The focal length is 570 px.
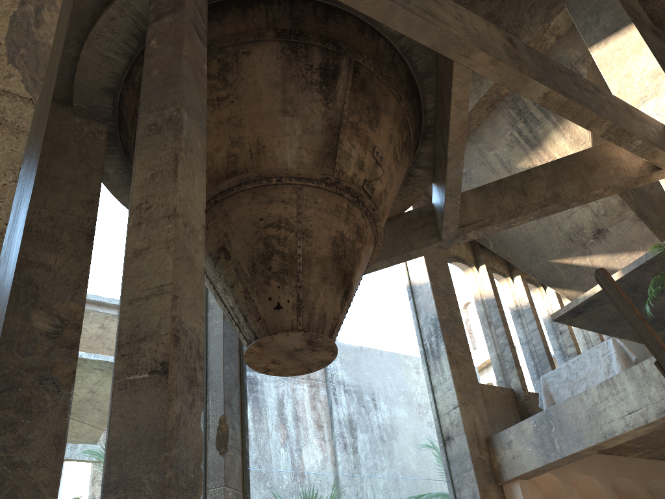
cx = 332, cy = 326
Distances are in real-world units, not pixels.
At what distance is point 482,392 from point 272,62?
6.49 metres

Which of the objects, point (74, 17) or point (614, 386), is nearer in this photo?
point (74, 17)

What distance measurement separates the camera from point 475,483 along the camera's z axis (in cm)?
837

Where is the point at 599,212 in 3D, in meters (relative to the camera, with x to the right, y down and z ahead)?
(4.49, -1.92, 9.59)

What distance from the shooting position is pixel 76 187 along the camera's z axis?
5352mm

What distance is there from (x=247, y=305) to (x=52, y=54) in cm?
337

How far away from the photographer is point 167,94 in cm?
358

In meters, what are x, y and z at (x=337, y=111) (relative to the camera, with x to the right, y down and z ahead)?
(0.04, -1.90, 5.05)

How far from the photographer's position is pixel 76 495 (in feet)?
58.0

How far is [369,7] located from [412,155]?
197 centimetres

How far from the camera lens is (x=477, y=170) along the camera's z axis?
10671mm

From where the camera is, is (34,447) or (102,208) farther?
(102,208)

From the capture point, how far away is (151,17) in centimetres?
406

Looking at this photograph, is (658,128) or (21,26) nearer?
(21,26)

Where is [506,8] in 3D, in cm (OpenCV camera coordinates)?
(294, -538, 965)

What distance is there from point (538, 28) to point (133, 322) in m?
8.74

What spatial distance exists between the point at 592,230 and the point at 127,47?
25.7 ft

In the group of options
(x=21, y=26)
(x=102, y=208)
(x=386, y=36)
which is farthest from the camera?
(x=102, y=208)

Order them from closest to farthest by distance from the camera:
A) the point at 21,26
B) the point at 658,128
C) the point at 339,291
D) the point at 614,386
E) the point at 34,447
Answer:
the point at 21,26, the point at 34,447, the point at 339,291, the point at 658,128, the point at 614,386

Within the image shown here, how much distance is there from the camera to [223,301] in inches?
202

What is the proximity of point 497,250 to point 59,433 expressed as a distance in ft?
29.1

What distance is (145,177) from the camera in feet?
10.7

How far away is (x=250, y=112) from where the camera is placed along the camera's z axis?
16.0 feet
